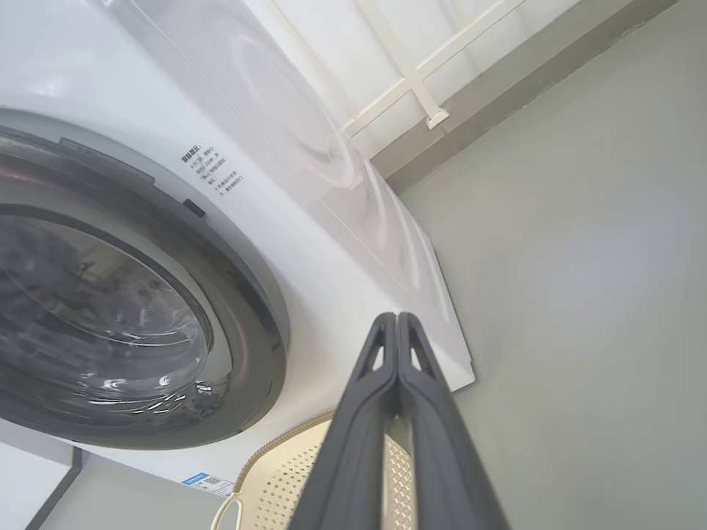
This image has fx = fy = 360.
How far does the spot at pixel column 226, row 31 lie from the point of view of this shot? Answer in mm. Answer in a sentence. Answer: The spot at pixel column 226, row 31 has a depth from the camera of 479 mm.
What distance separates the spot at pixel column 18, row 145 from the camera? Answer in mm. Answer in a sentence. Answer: The z-distance from the camera to the spot at pixel column 18, row 145 is 285 mm.
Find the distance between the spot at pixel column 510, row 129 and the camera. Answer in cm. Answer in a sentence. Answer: In camera coordinates, the spot at pixel column 510, row 129 has a depth of 104.8 cm.
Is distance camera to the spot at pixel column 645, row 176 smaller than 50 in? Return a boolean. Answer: true
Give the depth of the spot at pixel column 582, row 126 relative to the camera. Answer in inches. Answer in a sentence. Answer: Measured from the camera, the spot at pixel column 582, row 126 is 32.5 in away.
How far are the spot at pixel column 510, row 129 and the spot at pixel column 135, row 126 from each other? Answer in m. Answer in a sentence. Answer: From the spot at pixel column 510, row 129 to the spot at pixel column 135, row 126 it is 1.006 m.
